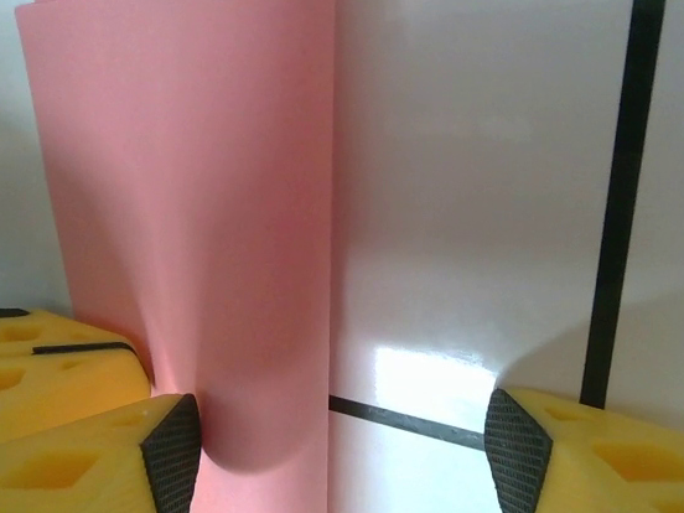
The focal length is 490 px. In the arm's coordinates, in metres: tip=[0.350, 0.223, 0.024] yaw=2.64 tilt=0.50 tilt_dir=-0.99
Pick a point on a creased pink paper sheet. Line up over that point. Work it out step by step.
Creased pink paper sheet: pixel (182, 78)
Going straight down, the gripper lands at: (368, 385)
Gap right in the picture ≈ -0.035 m
Gap up in the picture ≈ 0.064 m
Picture right, in the arm's axes = (cos(yaw), sin(yaw)) = (cos(2.64), sin(2.64)) = (-0.877, 0.481)
Picture up, in the arm's axes = (-sin(yaw), cos(yaw)) = (-0.481, -0.877)
Move = gap right · picture right + gap up · picture up = -0.035 · (-0.877, 0.481) + 0.064 · (-0.481, -0.877) = (0.000, -0.073) m
New position = tip + move = (0.350, 0.223) + (0.000, -0.073) = (0.350, 0.150) m
Distance to move = √(0.000² + (-0.073)²) = 0.073 m
Lined up already (within 0.02 m)? 0.073 ≥ 0.02, so no
